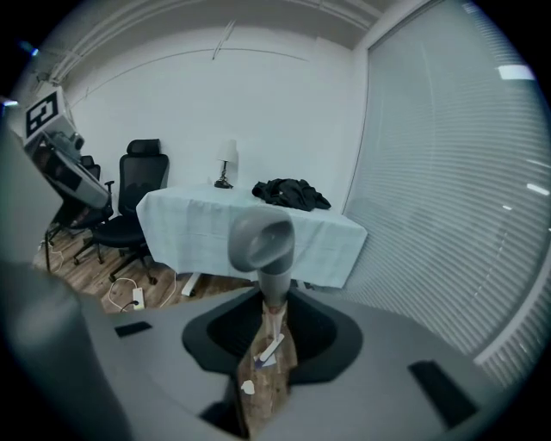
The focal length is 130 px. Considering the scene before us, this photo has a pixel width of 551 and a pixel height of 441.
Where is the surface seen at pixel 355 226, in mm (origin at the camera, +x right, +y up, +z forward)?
(448, -29, 678)

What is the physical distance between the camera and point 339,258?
0.718 m

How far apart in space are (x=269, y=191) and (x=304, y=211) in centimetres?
26.2

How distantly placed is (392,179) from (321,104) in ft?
2.936

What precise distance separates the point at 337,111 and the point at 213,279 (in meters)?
1.864

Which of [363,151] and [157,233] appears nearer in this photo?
[157,233]

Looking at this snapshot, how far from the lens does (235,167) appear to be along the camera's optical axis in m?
1.025

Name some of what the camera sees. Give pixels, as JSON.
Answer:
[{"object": "white stick", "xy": [269, 350]}, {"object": "grey handle", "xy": [263, 245]}, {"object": "scrap", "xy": [246, 388]}]

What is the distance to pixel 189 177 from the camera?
1.009m

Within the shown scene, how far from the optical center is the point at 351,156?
0.878 metres

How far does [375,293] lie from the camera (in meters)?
0.552

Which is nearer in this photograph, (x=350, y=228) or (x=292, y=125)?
(x=350, y=228)

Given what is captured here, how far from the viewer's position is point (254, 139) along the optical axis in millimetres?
962

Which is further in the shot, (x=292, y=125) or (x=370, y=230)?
(x=292, y=125)

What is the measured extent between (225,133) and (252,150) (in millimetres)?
275

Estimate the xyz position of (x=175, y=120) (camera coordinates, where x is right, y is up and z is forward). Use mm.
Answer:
(-916, 919, 811)

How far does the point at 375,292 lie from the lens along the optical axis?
0.552 m

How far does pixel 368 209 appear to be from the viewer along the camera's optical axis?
716 millimetres
